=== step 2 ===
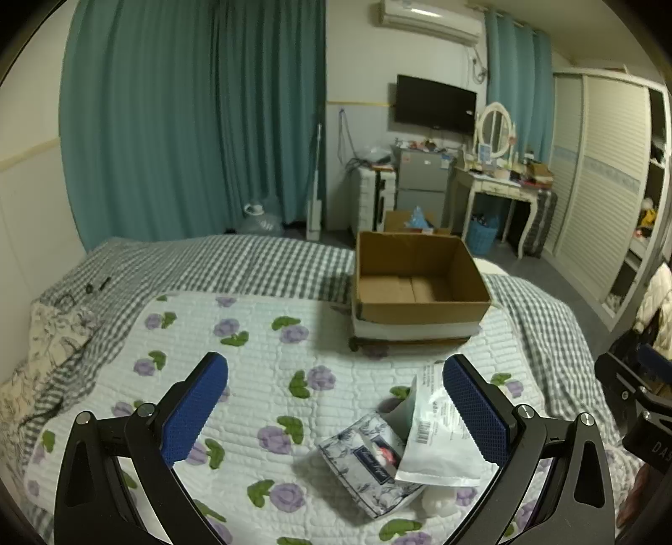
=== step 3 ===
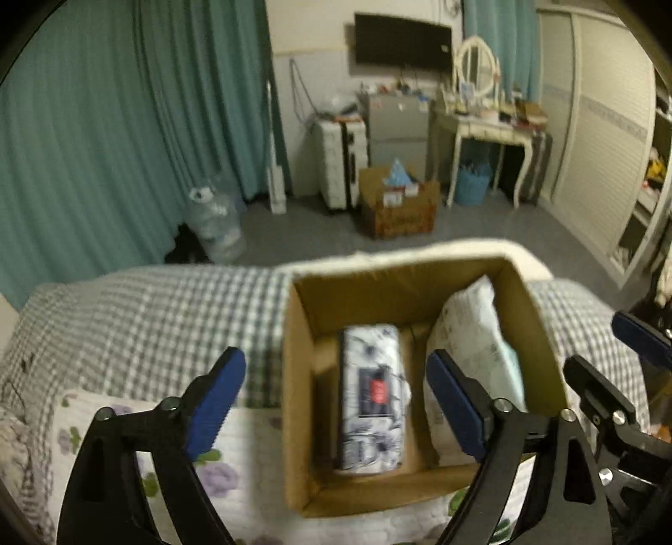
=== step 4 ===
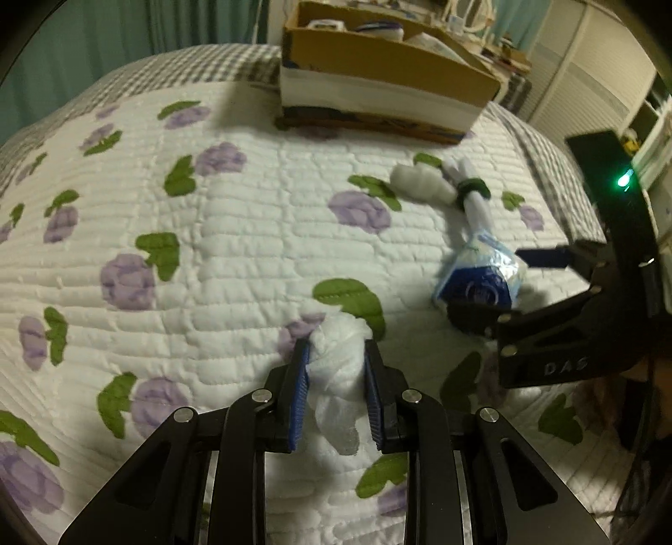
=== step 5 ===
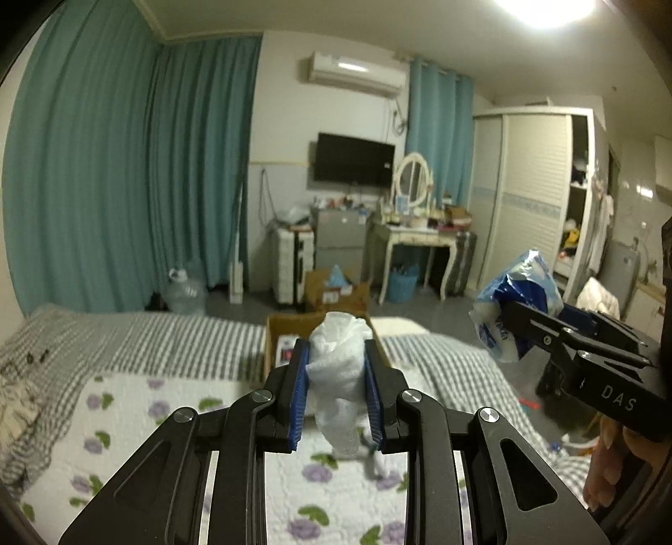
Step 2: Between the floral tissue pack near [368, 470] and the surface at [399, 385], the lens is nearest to the floral tissue pack near [368, 470].
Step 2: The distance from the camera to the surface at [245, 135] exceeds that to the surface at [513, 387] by 153.6 centimeters.
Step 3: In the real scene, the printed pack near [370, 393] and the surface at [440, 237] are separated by 151.7 centimeters, point to point.
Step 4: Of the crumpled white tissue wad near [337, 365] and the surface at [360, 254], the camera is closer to the crumpled white tissue wad near [337, 365].
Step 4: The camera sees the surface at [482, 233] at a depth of 17.4 centimeters.
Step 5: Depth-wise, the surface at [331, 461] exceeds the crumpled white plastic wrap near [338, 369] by 26.0 centimeters.
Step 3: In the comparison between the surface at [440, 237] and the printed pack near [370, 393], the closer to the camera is the printed pack near [370, 393].
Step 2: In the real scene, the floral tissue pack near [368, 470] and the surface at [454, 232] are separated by 235.5 centimeters, point to point.
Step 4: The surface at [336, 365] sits 9.9 centimeters from the camera.
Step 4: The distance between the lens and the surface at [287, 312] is 14.3 centimeters.
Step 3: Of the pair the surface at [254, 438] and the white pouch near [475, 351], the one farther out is the surface at [254, 438].
